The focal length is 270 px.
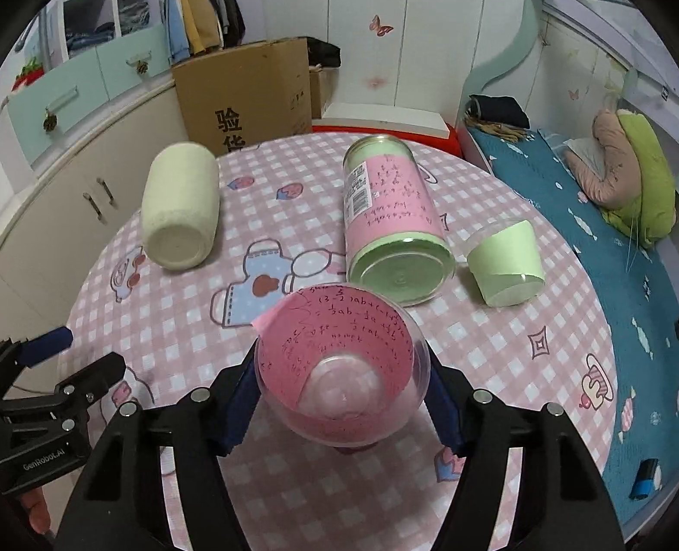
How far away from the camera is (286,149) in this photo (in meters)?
0.332

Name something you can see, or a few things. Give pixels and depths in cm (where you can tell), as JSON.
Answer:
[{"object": "bed", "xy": [598, 254]}, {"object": "tall pink-and-green jar", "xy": [391, 220], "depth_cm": 14.6}, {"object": "small green-lined cup", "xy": [508, 263], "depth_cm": 15.2}]

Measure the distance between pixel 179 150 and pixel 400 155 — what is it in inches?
7.76

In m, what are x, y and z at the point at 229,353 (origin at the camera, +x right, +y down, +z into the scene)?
(-0.075, 0.053, 0.167)

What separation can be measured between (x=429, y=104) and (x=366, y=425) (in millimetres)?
1649

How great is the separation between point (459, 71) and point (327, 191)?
1.458m

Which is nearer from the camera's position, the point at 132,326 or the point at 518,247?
the point at 518,247

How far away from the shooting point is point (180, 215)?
0.165 metres

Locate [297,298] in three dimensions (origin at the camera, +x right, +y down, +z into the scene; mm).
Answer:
(-18, 10, 113)

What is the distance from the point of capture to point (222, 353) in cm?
16.6

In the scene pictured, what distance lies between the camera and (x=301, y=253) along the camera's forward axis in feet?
0.718

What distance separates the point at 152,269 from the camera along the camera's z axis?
0.211 m

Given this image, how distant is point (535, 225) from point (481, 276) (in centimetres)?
15.7

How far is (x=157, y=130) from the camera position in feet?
2.306

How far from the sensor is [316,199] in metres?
0.261

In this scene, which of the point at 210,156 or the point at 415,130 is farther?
the point at 415,130

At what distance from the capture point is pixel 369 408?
12.5 centimetres

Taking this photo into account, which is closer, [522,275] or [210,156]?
[522,275]
